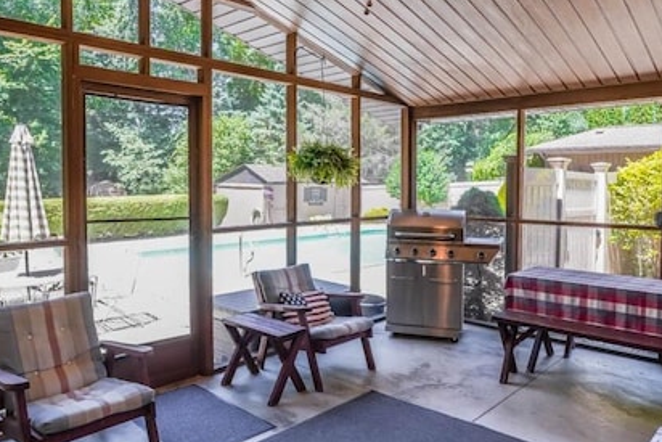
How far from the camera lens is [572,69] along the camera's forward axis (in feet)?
17.0

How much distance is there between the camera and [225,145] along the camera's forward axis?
4.81m

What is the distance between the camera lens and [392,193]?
656 centimetres

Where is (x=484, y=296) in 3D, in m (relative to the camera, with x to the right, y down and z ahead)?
(1.63, 0.82, 6.42)

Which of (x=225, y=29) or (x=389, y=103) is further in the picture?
(x=389, y=103)

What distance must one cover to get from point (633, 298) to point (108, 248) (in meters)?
3.78

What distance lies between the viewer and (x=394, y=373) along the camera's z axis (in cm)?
475

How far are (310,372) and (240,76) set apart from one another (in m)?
2.45

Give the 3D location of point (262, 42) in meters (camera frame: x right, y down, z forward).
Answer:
(-0.59, -1.51, 5.13)

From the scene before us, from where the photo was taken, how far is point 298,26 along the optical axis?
5.19 m

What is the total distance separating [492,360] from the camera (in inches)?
202

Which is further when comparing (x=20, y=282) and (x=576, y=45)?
(x=576, y=45)

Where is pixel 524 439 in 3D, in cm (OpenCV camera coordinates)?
(116, 132, 357)

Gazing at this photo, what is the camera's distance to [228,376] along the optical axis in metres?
4.42

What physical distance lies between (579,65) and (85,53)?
3.82 meters

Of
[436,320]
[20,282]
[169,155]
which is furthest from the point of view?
[436,320]

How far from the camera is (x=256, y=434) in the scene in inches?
140

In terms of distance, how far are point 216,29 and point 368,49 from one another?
4.45 ft

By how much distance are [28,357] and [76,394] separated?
0.35 m

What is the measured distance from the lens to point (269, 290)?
4.80m

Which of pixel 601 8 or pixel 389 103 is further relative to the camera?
pixel 389 103

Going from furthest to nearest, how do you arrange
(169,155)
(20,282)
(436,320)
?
1. (436,320)
2. (169,155)
3. (20,282)

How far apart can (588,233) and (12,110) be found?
4.91m
